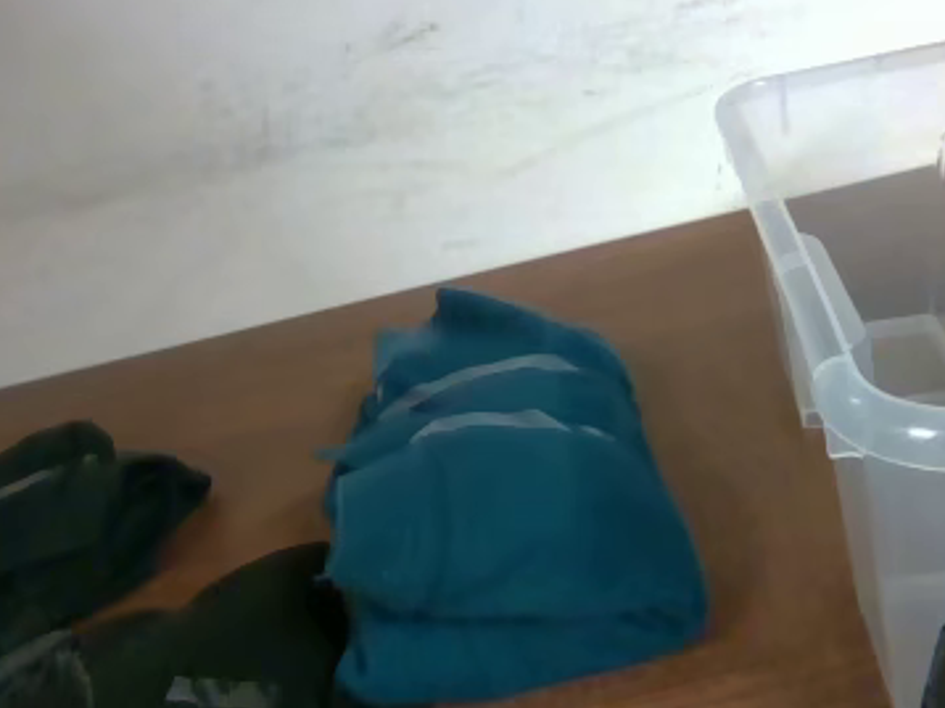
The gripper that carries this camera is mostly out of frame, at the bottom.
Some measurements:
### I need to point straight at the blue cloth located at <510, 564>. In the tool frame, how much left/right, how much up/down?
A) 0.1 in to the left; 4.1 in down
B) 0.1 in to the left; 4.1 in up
A) 0.1 in to the left; 4.1 in down

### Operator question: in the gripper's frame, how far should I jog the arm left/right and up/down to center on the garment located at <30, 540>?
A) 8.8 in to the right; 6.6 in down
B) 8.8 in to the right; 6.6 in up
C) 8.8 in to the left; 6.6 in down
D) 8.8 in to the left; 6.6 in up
C) 8.8 in to the left; 6.6 in down

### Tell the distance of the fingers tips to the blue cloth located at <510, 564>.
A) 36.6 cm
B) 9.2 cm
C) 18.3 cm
C) 18.3 cm

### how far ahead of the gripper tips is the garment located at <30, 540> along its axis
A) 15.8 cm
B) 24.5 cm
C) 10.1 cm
B) 24.5 cm

